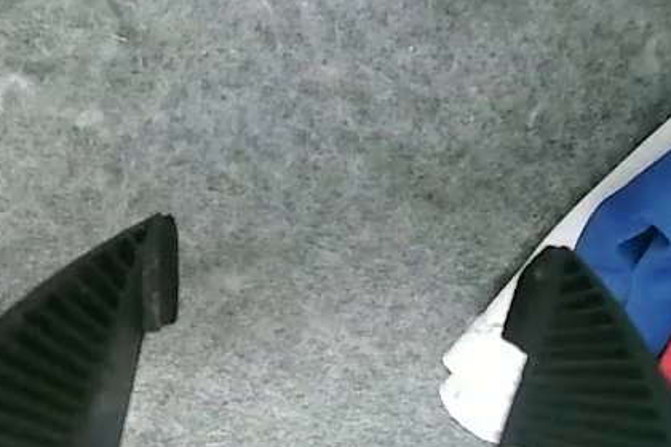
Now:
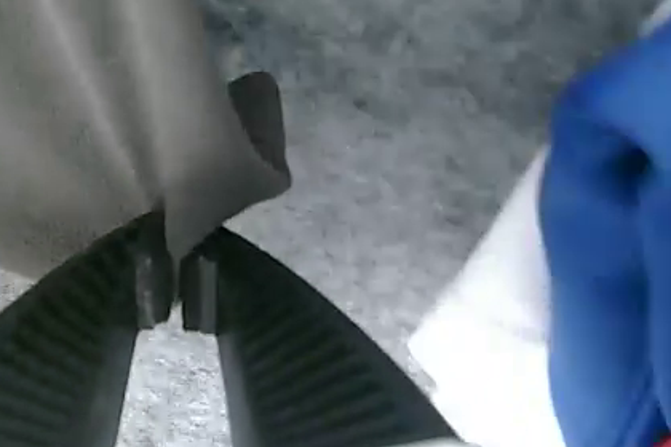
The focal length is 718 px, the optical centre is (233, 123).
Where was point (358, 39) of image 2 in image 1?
[439, 155]
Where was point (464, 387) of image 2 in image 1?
[476, 391]
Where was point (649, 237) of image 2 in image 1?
[640, 283]
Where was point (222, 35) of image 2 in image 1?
[353, 146]
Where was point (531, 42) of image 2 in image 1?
[543, 166]
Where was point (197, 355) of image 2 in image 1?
[236, 386]
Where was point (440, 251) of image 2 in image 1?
[452, 299]
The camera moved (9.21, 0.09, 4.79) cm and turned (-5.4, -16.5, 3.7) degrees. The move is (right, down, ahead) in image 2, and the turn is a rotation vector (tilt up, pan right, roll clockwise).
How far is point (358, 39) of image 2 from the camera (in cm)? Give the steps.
Match in image 1: (439, 155)
Lens distortion: small
Without the rotation = (439, 155) rotated by (5.4, 16.5, -3.7) degrees = (691, 64)
Disparity in x = 691 - 358 = 333 px
Pixels from centre = 691 - 233 = 458 px
Depth = (focal length * move right - pixels from centre * move ahead) / disparity = (718 * 9.21 - 458 * 4.79) / 333 = (6612.78 - 2193.82) / 333 = 4418.96 / 333 = 13.3 cm
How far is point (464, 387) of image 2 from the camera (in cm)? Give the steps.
Match in image 1: (476, 391)
Lens distortion: small
Without the rotation = (476, 391) rotated by (5.4, 16.5, -3.7) degrees = (744, 327)
Disparity in x = 744 - 464 = 280 px
Pixels from centre = 744 - 233 = 511 px
Depth = (focal length * move right - pixels from centre * move ahead) / disparity = (718 * 9.21 - 511 * 4.79) / 280 = (6612.78 - 2447.69) / 280 = 4165.09 / 280 = 14.9 cm
